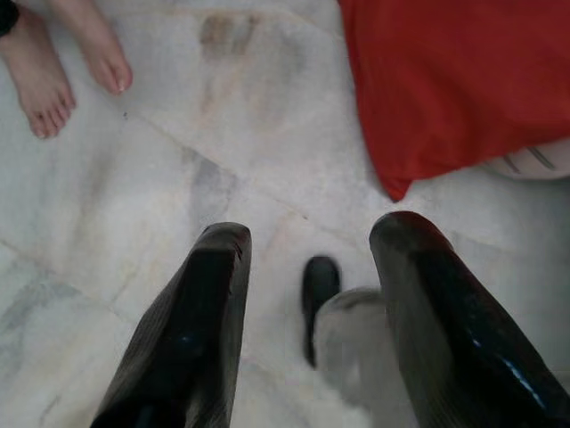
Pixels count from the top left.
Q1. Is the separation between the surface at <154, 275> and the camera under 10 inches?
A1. Nope.

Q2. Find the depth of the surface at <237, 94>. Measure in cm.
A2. Roughly 65.9 centimeters from the viewpoint.

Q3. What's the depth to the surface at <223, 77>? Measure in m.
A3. Roughly 0.661 meters from the viewpoint.

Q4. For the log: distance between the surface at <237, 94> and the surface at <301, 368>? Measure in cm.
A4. Roughly 50.1 centimeters.

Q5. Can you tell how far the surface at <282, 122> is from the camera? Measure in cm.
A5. Around 65.5 centimeters.

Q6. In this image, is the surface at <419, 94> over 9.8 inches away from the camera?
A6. Yep.

